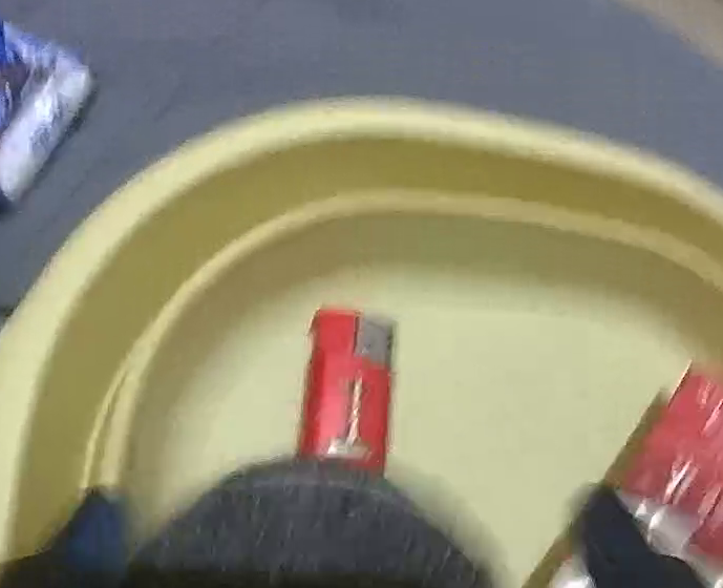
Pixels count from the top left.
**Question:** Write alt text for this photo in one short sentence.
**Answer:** A red lighter and a red packet lie in a pale yellow container, seen from a gripper's camera.

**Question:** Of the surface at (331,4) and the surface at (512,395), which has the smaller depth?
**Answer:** Looking at the surface at (331,4) and the surface at (512,395), what sits nearer the lens is the surface at (512,395).

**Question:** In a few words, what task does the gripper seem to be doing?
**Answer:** Picking or placing small items in a container

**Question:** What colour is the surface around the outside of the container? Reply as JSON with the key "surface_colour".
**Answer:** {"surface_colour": "grey"}

